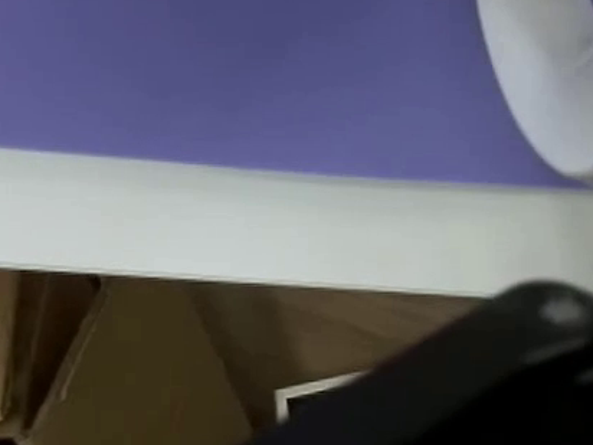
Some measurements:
Depth estimate for pixel (422, 261), please. Round it. Tell me briefly. The depth is 37 cm.
Depth estimate for pixel (104, 82), please. Round it. Tell me briefly. The depth is 32 cm.
Depth estimate for pixel (514, 226), please. Round it. Tell me briefly. The depth is 37 cm.
Depth estimate for pixel (92, 425), please. Round it. Tell me briefly. The depth is 78 cm.
Depth estimate for pixel (61, 405), please. Round it. Tell me briefly. The depth is 74 cm.
Depth estimate for pixel (130, 411), please. Round it. Tell me briefly. The depth is 83 cm.
Determine whether pixel (553, 88) is located at a distance greater than 10 cm from the camera. Yes.
